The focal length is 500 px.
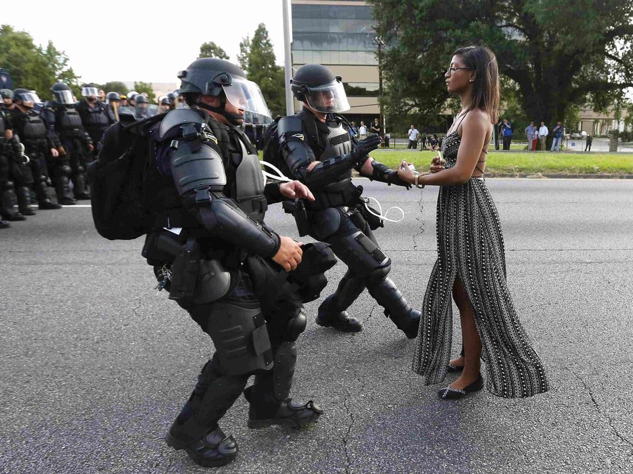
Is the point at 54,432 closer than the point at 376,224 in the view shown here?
Yes

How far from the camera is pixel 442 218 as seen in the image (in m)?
2.64

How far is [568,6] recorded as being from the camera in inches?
874

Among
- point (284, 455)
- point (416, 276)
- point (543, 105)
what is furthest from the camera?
point (543, 105)

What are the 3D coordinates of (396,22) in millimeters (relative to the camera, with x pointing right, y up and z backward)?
(4664, 12457, -28900)

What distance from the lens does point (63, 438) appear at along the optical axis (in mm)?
2454

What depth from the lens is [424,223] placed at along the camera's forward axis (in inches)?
289

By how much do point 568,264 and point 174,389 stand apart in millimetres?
4156

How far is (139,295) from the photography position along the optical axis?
14.7ft

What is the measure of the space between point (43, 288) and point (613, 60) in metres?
31.5

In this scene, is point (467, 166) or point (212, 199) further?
point (467, 166)

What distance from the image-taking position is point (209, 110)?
2.19 m

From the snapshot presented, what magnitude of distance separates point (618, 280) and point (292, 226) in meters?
4.28

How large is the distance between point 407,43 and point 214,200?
28.8 meters

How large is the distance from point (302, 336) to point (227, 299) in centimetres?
158

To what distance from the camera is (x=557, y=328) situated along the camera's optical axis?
11.8 ft

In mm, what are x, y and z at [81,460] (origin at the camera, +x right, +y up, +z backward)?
(-1049, -1001, -2289)

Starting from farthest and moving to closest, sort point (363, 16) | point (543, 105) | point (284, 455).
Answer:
point (363, 16) > point (543, 105) > point (284, 455)

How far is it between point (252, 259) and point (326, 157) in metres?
1.26

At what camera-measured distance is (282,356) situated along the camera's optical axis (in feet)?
7.74

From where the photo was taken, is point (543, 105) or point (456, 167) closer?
point (456, 167)

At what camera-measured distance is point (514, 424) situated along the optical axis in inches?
96.8

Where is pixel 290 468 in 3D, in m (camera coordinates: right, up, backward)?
(-0.11, -1.01, -2.19)
